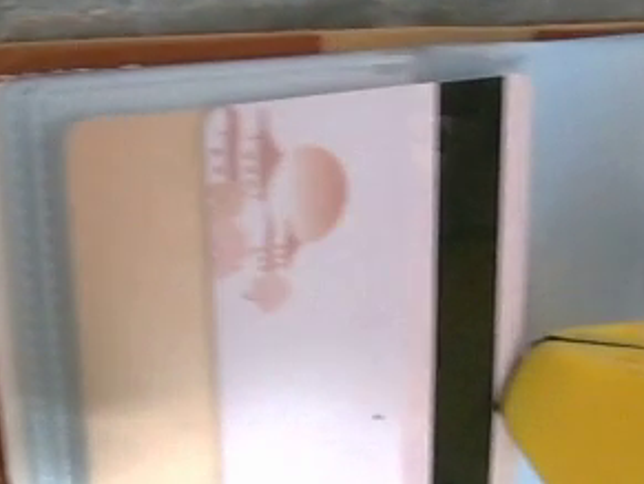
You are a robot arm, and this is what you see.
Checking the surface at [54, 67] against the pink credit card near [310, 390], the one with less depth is the surface at [54, 67].
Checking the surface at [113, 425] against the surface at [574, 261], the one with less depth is the surface at [113, 425].
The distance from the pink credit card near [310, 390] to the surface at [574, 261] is 6.2 centimetres.
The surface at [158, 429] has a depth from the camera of 10.9 centimetres.
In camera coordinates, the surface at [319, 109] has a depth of 11.3 centimetres.
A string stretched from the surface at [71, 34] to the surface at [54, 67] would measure 0.6 centimetres.
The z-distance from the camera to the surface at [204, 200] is 10.6 centimetres.
